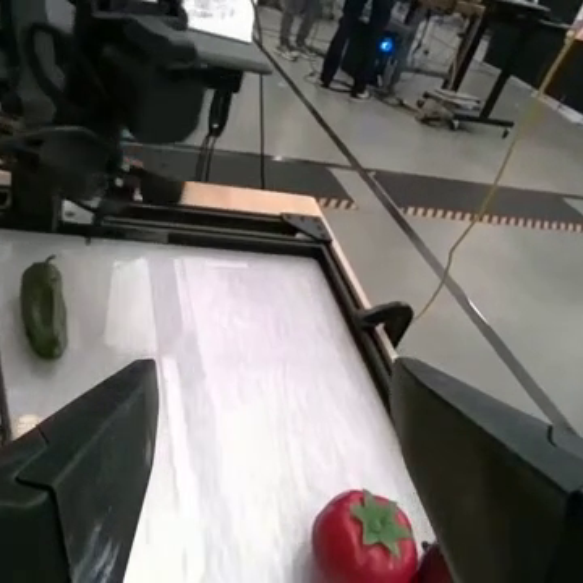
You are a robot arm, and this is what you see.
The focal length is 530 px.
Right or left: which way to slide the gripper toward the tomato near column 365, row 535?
right
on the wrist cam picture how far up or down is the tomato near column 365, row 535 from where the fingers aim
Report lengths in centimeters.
down: 20.8 cm
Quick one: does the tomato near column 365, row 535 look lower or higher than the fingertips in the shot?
lower
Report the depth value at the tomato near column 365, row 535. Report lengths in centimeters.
~33.6 cm
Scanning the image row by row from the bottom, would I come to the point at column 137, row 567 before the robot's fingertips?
yes
